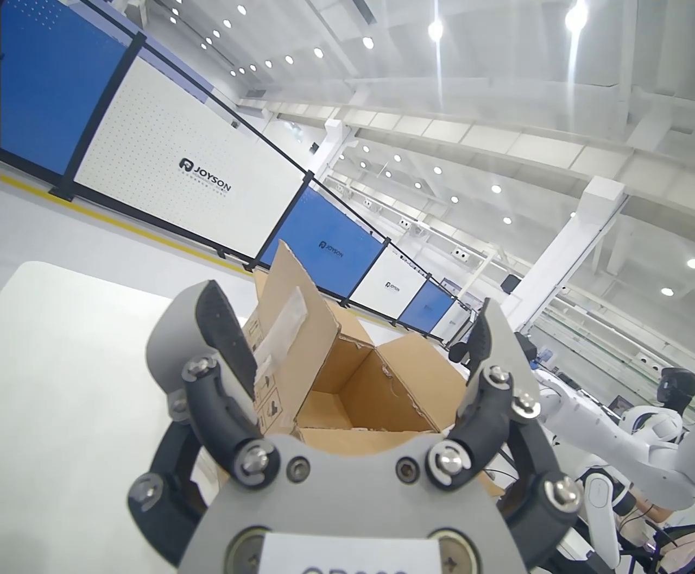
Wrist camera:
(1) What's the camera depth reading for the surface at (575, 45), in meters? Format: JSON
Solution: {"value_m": 3.29}
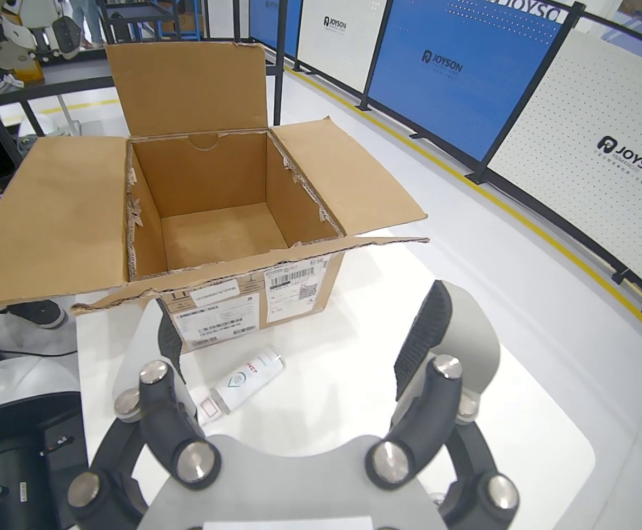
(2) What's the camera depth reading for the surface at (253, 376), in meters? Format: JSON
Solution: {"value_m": 0.33}
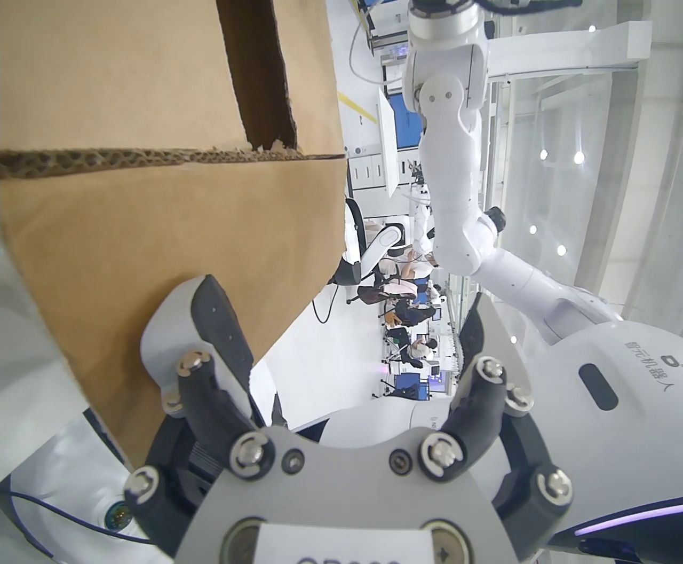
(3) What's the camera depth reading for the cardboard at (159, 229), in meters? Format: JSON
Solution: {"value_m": 0.09}
